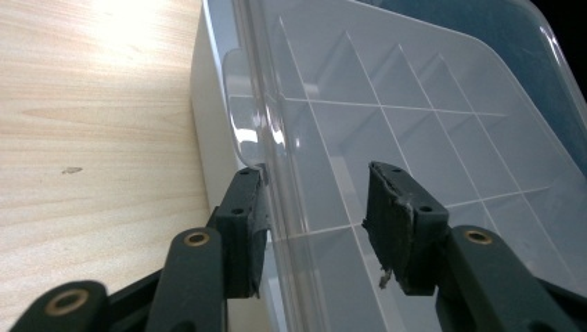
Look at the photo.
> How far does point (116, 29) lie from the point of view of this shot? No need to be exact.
22 cm
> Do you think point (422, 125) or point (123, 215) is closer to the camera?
point (123, 215)
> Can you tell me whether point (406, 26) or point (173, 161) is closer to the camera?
point (173, 161)
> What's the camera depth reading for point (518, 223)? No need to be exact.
23 cm
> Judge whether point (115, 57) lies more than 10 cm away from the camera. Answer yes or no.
yes
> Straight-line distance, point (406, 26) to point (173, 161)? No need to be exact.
21 cm
